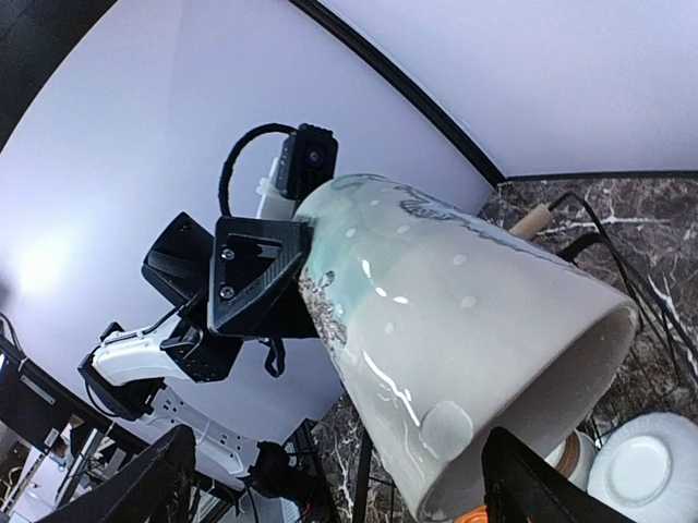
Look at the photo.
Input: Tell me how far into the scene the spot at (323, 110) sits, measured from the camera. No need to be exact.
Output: 29 inches
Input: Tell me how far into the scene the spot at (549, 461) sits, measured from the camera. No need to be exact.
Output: 9 inches
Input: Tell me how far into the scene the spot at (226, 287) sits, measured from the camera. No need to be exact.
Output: 8 inches
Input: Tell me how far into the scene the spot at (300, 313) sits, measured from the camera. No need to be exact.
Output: 9 inches
